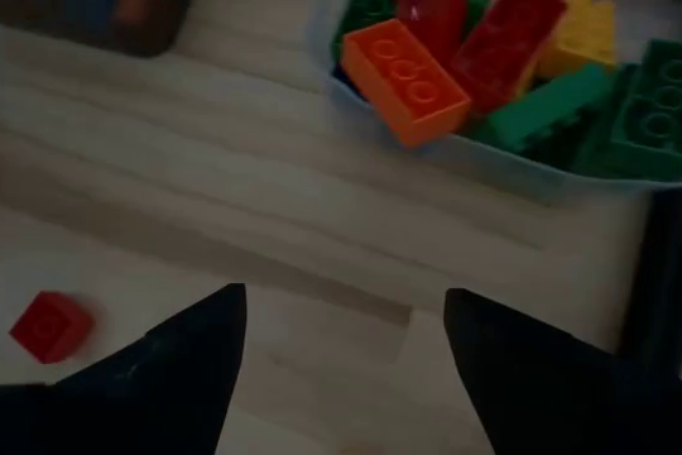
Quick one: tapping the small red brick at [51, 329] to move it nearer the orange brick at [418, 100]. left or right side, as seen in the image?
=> left
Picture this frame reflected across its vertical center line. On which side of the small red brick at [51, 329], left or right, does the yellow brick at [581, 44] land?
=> left
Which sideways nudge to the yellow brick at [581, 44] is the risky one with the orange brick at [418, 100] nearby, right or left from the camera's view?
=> left
